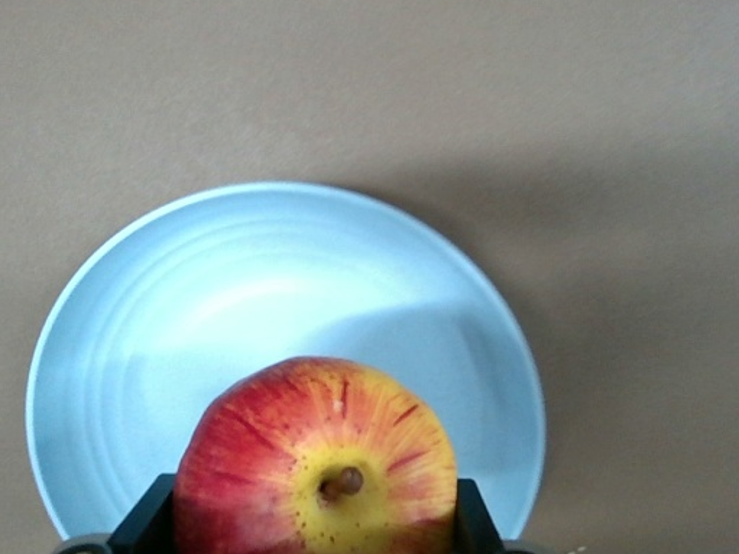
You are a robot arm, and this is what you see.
true distance pixel column 119, row 414 to pixel column 506, row 154: 18.8cm
pixel column 499, row 80 depth from viewpoint: 21.5cm
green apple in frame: nope
